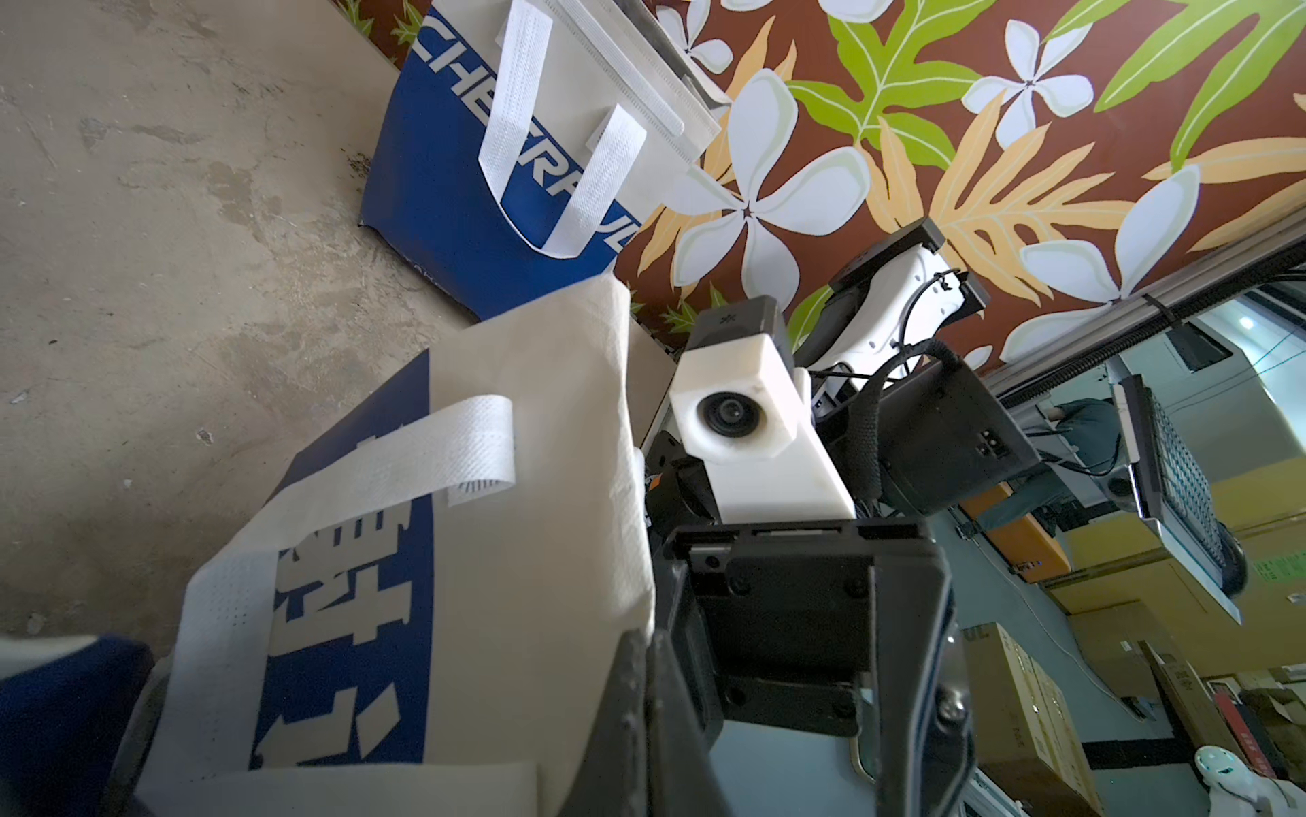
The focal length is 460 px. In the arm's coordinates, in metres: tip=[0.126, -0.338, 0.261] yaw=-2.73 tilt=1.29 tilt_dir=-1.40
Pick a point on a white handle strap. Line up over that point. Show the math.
White handle strap: pixel (592, 202)
Going straight down, the gripper lands at: (351, 771)
Error right in the image ≈ 0.000 m
Error up in the image ≈ 0.284 m
Image right, in the arm's axes = (cos(yaw), sin(yaw)) = (cos(-2.73), sin(-2.73)) = (-0.916, -0.400)
Image up, in the arm's axes = (-sin(yaw), cos(yaw)) = (0.400, -0.916)
Move = error right × image right + error up × image up = 0.000 × (-0.916, -0.400) + 0.284 × (0.400, -0.916) = (0.114, -0.260) m
Goal = tip + move = (0.126, -0.338) + (0.114, -0.260) = (0.240, -0.598) m
Length of the move = √(0.114² + (-0.260)²) = 0.284 m
Lined up to begin with (within 0.02 m)? 0.284 ≥ 0.02, so no
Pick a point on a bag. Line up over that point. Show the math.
Bag: pixel (483, 202)
Going straight down, the gripper lands at: (351, 771)
Error right in the image ≈ -0.060 m (measured in the arm's xy plane; from this camera angle, the point appears right of the landing spot)
Error up in the image ≈ 0.315 m
Image right, in the arm's axes = (cos(yaw), sin(yaw)) = (cos(-2.73), sin(-2.73)) = (-0.916, -0.400)
Image up, in the arm's axes = (-sin(yaw), cos(yaw)) = (0.400, -0.916)
Move = error right × image right + error up × image up = -0.060 × (-0.916, -0.400) + 0.315 × (0.400, -0.916) = (0.181, -0.265) m
Goal = tip + move = (0.126, -0.338) + (0.181, -0.265) = (0.307, -0.603) m
Length of the move = √(0.181² + (-0.265)²) = 0.321 m
Lined up to begin with (within 0.02 m)? 0.321 ≥ 0.02, so no
